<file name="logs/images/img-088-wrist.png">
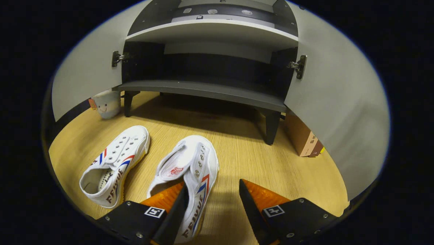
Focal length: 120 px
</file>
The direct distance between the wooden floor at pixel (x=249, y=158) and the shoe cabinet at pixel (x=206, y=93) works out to 187 mm.
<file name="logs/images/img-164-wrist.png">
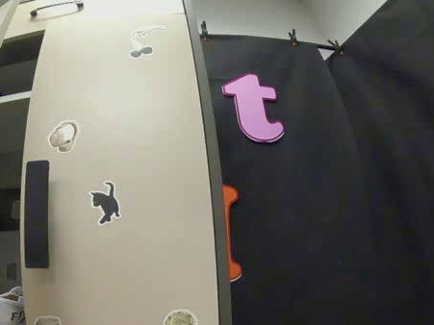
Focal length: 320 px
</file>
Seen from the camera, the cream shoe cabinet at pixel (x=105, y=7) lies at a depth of 547 mm.
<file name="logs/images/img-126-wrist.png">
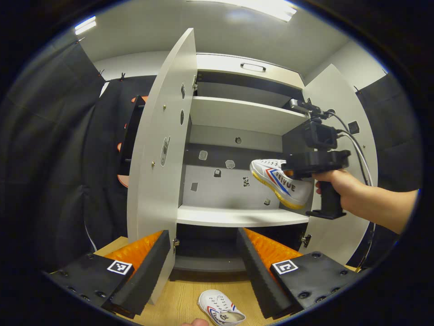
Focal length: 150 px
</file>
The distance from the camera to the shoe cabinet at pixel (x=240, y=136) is 705 mm.
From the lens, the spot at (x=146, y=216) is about 167 mm away.
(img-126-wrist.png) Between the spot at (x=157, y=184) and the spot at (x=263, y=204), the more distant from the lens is the spot at (x=263, y=204).
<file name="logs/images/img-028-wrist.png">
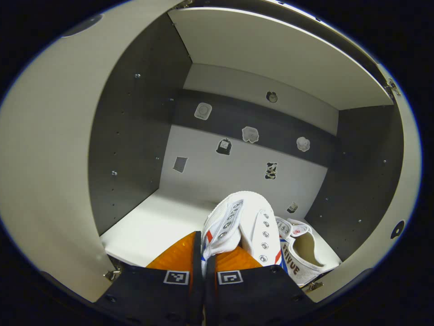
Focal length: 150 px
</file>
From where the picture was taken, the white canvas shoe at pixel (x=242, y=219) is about 124 mm away.
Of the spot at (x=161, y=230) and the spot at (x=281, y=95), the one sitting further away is the spot at (x=281, y=95).
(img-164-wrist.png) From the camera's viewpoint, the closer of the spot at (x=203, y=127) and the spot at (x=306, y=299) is the spot at (x=203, y=127).
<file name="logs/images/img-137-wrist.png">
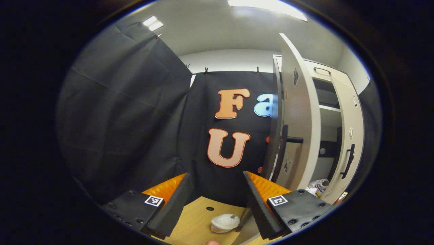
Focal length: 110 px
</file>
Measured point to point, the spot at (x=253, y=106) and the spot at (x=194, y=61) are 1604 mm apart.
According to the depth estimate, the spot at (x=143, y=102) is 526 mm from the camera.
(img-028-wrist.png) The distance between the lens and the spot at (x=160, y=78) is 214 mm.
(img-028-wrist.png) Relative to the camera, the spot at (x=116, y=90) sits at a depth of 124 mm.
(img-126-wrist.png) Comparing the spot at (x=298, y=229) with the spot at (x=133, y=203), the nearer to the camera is the spot at (x=133, y=203).
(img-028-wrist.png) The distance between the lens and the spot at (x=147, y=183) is 318 mm.
